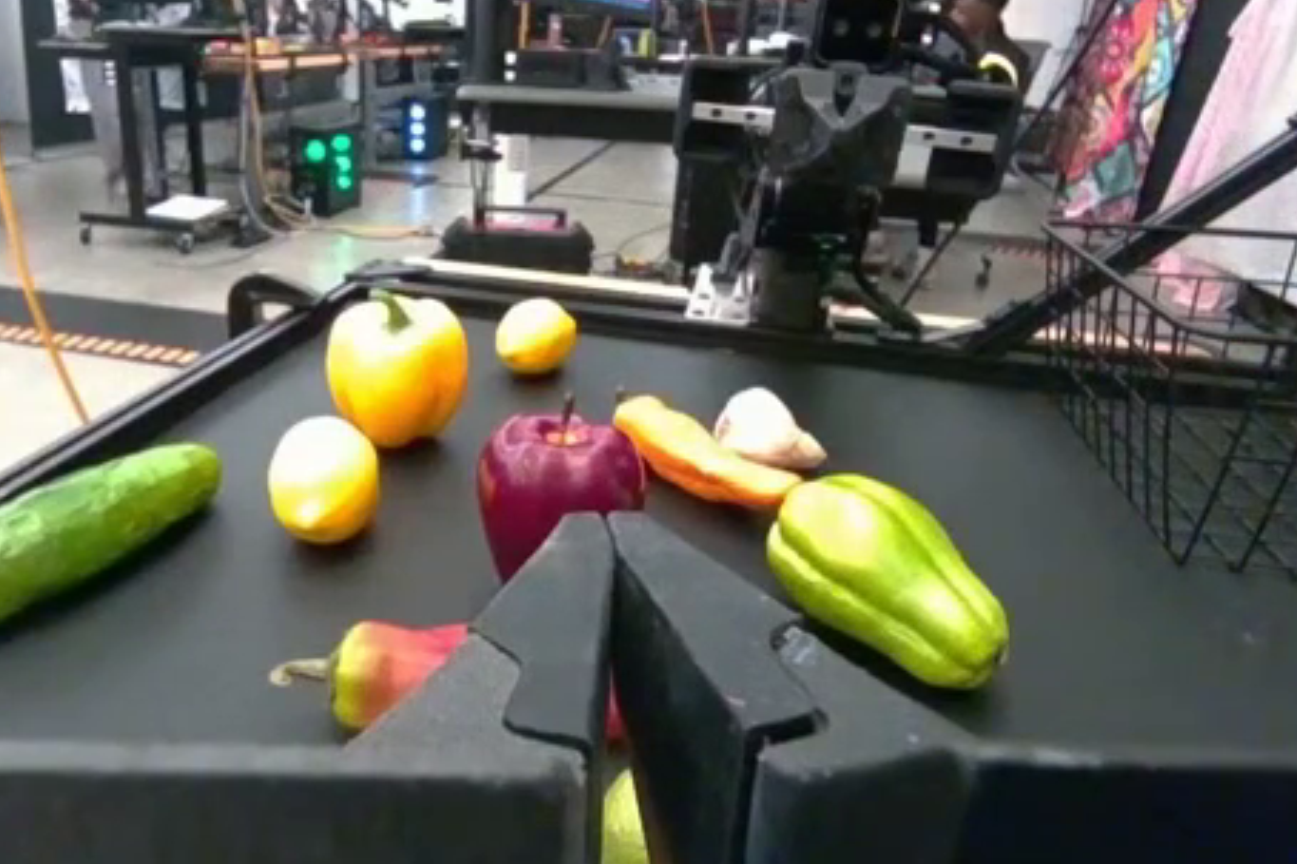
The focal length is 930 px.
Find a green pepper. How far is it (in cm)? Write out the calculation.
Pixel: (865, 560)
Edge pixels: (859, 640), (932, 514)
Apparent size = √((932 - 859)² + (640 - 514)²) = 146 px
True size ≈ 6.0 cm
Depth = focal length × true size / apparent size = 930 × 6.0 / 146 = 38.2 cm
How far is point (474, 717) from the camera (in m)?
0.063
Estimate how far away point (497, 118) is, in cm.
140.7
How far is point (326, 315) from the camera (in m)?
0.750
